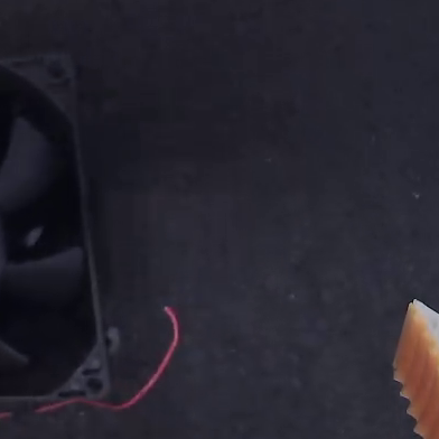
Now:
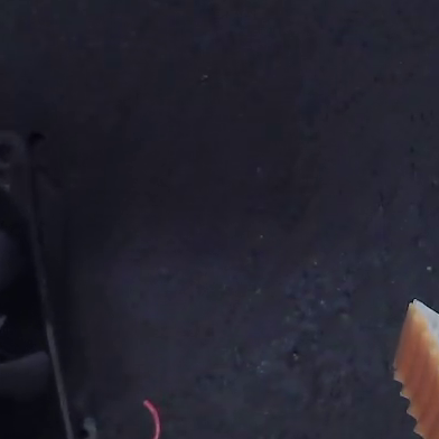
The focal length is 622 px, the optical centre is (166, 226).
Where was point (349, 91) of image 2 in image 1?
[344, 38]
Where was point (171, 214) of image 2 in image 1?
[192, 138]
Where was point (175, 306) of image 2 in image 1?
[193, 220]
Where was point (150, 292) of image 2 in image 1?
[172, 208]
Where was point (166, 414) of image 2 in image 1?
[184, 323]
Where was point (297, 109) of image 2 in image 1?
[299, 51]
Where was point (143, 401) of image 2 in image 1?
[164, 307]
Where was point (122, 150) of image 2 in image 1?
[150, 83]
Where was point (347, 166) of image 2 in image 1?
[343, 101]
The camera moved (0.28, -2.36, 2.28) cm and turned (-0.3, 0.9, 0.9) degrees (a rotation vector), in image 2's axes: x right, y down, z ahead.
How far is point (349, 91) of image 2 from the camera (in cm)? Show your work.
In image 1: (344, 38)
Lens distortion: too large to triangulate
Estimated depth ≈ 14.8 cm
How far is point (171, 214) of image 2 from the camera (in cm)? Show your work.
In image 1: (192, 138)
Lens distortion: small
Without the rotation = (192, 138) rotated by (0.3, -0.9, -0.9) degrees = (181, 134)
Shift in y = 134 − 214 = -80 px
Pixels from centre = 134 − 226 = -92 px
Depth = (focal length × move down − pixels from centre × move ahead) / shift = (622 × (-2.36) − (-92) × 2.28) / (-80) = (-1467.92 − (-209.76)) / (-80) = -1258.16 / (-80) = 15.7 cm
